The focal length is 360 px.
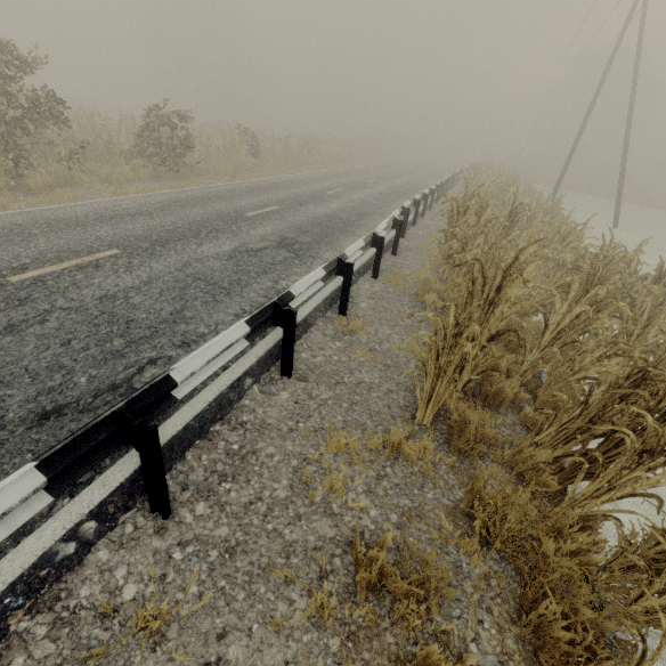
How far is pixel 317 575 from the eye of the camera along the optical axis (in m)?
2.55

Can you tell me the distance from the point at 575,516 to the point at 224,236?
25.4ft

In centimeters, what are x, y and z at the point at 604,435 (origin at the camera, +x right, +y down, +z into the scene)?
(262, 98, 340)

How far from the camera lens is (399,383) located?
465cm

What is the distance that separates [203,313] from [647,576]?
5306 millimetres

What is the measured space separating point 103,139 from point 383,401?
52.7 feet

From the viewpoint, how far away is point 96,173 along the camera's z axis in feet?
43.7

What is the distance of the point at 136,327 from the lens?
15.1 feet

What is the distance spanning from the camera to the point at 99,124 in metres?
18.0

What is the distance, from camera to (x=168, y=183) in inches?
550

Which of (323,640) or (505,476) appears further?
(505,476)

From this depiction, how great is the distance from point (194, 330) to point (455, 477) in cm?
354

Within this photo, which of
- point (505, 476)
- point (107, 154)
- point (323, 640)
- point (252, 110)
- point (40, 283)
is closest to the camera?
point (323, 640)

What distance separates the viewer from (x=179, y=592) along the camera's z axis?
238 centimetres

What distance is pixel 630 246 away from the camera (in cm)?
1856

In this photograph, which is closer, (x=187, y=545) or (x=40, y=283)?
(x=187, y=545)

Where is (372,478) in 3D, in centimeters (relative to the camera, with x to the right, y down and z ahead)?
(37, 134, 333)

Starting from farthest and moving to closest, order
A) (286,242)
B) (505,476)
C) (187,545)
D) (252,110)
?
(252,110) > (286,242) > (505,476) > (187,545)

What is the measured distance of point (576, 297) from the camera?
22.7 ft

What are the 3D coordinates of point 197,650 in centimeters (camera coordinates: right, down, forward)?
(-79, 186, 213)

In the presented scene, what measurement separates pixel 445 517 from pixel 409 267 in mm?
6668
